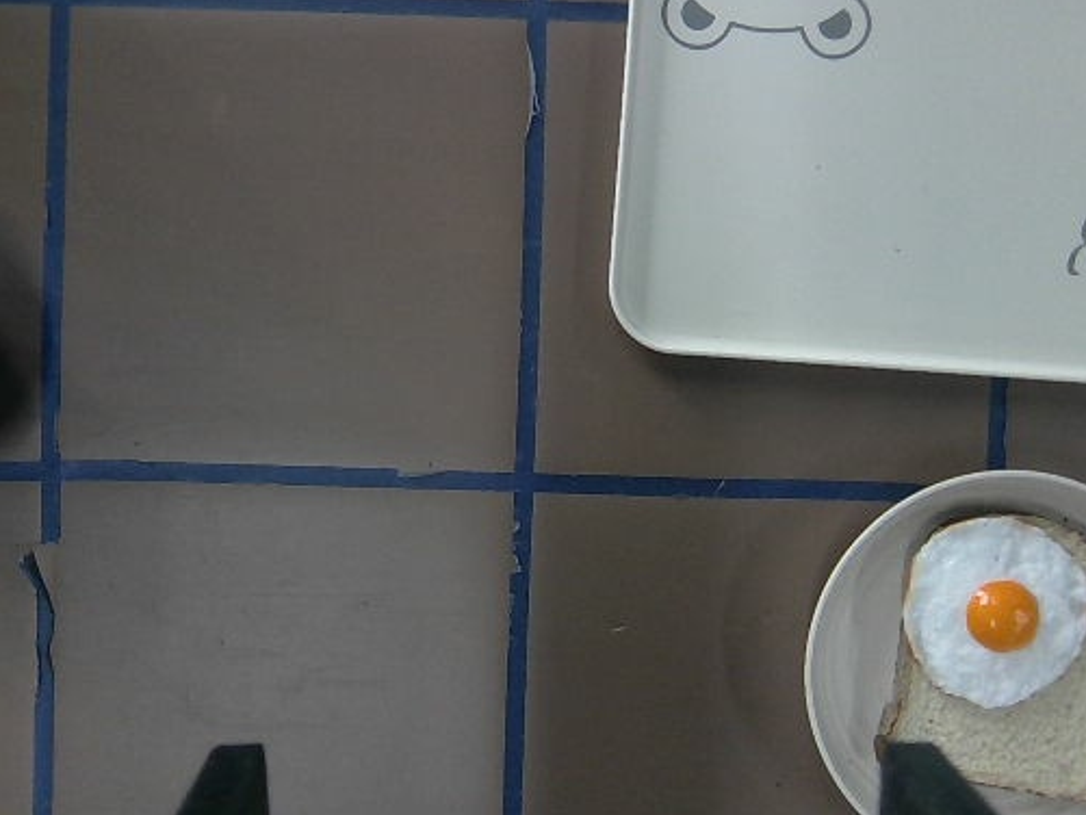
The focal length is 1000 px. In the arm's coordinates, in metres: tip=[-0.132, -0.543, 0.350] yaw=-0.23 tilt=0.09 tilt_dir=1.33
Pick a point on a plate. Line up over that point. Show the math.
Plate: pixel (848, 642)
Going straight down, the gripper lands at: (511, 508)
Offset right in the picture ~ 0.168 m
Offset up in the picture ~ -0.068 m
Picture right, in the arm's axes = (cos(yaw), sin(yaw)) = (cos(-0.23), sin(-0.23)) = (0.974, -0.228)
Picture up, in the arm's axes = (-sin(yaw), cos(yaw)) = (0.228, 0.974)
Move = offset right * picture right + offset up * picture up = 0.168 * (0.974, -0.228) + (-0.068) * (0.228, 0.974) = (0.148, -0.105) m
New position = tip + move = (-0.132, -0.543) + (0.148, -0.105) = (0.016, -0.648) m
Distance to move = sqrt(0.148**2 + (-0.105)**2) = 0.181 m
Lined up before moving (within 0.02 m)? 0.181 >= 0.02, so no
